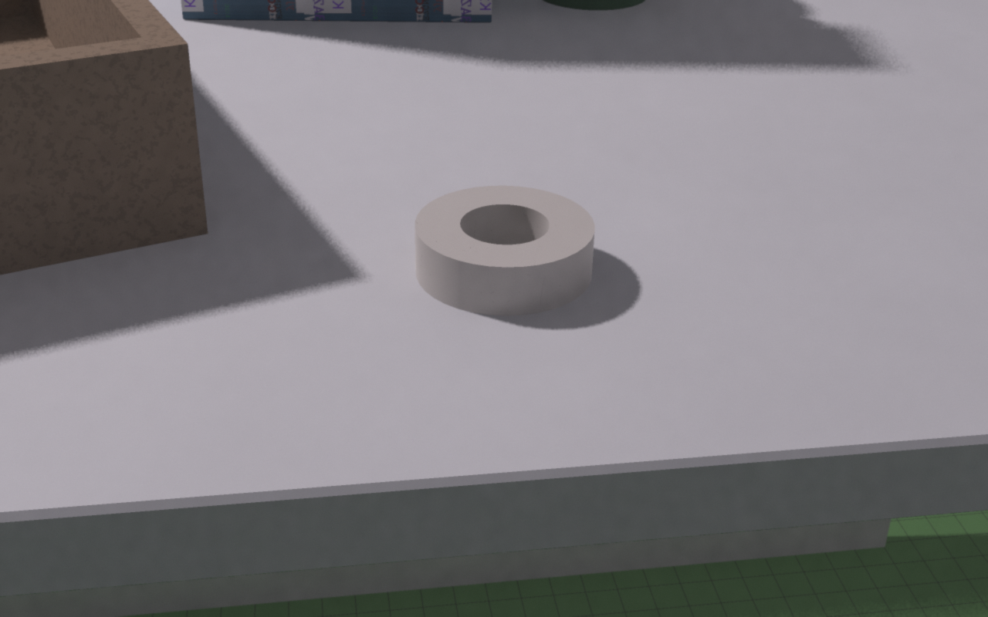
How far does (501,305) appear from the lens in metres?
0.44

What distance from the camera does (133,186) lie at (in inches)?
18.48

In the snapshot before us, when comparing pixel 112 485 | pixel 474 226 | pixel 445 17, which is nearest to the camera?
pixel 112 485

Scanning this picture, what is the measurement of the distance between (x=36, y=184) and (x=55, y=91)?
35 mm

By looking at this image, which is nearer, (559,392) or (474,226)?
(559,392)

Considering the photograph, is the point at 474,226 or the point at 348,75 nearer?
the point at 474,226

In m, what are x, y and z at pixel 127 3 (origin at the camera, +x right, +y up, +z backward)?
(-0.139, 0.116, -0.492)

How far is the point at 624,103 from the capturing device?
61.5 cm

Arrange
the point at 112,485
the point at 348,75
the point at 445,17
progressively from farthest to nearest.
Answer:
the point at 445,17 → the point at 348,75 → the point at 112,485

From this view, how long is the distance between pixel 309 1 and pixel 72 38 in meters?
0.15

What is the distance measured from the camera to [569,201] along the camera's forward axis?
0.48m

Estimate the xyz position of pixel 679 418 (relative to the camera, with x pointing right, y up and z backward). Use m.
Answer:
(0.056, -0.033, -0.394)

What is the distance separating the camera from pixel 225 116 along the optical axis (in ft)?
1.94

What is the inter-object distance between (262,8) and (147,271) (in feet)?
0.93

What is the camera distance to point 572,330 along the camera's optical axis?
43.7 cm

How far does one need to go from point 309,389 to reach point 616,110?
26.2 cm

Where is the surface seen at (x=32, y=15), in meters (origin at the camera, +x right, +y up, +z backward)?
(-0.250, 0.159, -0.702)

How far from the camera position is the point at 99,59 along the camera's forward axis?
44.3cm

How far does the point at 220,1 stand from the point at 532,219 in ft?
1.02

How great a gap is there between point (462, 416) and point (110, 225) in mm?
165

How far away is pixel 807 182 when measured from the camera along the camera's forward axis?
0.54 meters

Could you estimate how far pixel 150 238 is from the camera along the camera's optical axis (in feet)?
1.58
